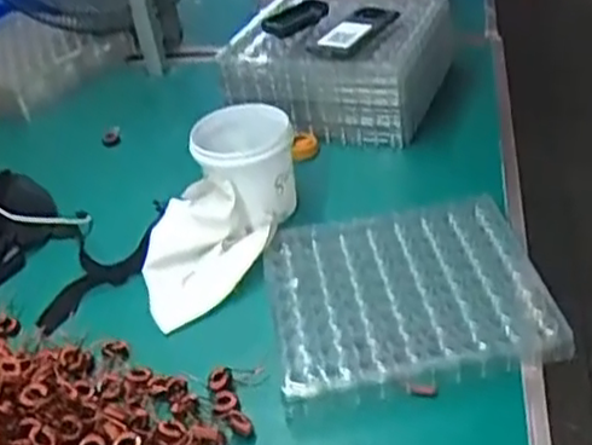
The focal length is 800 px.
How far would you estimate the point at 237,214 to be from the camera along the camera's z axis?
3.200 feet

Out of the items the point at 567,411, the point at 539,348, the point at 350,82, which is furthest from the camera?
the point at 567,411

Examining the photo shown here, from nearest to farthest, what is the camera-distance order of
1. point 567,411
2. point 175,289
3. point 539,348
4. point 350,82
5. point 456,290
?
point 539,348
point 456,290
point 175,289
point 350,82
point 567,411

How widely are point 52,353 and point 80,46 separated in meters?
0.757

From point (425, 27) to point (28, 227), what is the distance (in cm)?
59.7

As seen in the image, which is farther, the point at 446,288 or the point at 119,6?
the point at 119,6

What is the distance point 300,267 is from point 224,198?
0.427ft

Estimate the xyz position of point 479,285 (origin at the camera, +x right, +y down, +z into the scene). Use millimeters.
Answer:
(193, 67, 832)

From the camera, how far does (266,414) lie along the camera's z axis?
75.3 cm

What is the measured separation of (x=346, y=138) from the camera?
45.38 inches

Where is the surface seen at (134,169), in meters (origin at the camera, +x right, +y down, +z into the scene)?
(-0.244, -0.078, 1.257)

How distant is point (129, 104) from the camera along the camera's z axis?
4.370ft

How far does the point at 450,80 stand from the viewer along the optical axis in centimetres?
128.6

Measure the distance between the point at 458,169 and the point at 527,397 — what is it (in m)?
0.443

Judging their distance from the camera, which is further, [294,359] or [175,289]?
[175,289]

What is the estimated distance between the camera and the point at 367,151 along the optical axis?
1.149 m

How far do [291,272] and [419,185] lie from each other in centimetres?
31.3

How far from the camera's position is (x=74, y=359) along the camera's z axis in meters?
0.824

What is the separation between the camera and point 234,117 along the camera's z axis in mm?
984

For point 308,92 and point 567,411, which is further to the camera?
point 567,411

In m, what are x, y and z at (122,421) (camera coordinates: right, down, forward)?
(-0.159, 0.182, 0.735)

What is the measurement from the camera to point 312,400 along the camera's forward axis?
747 millimetres

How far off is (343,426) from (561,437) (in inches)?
36.55
